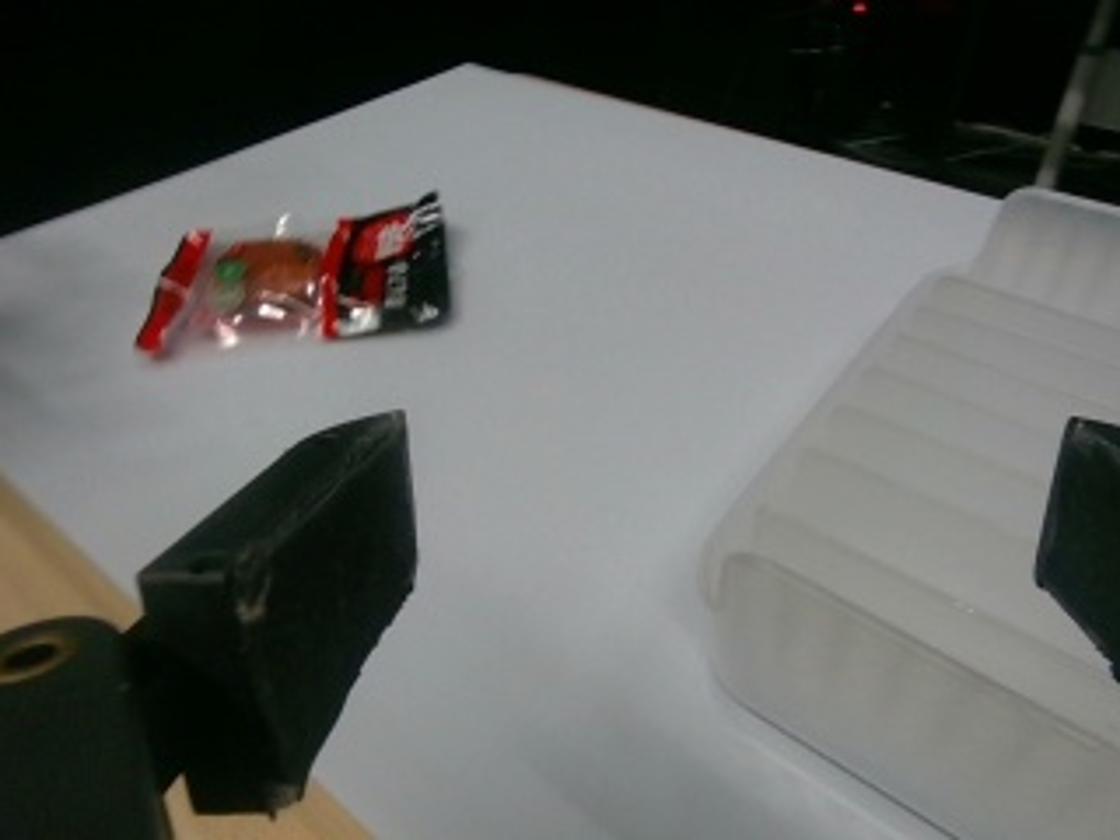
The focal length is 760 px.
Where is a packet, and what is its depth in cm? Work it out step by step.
Pixel: (344, 278)
Edge pixels: (152, 301), (446, 257)
Size in the image = sqrt((446 - 152)**2 + (301 - 257)**2) = 297 px
Real size ~ 15.5 cm
Distance from the camera = focal length * real size / size in the image = 760 * 15.5 / 297 = 39.7 cm
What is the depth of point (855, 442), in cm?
25.4
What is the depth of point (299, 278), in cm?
41.0
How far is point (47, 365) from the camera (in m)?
0.392
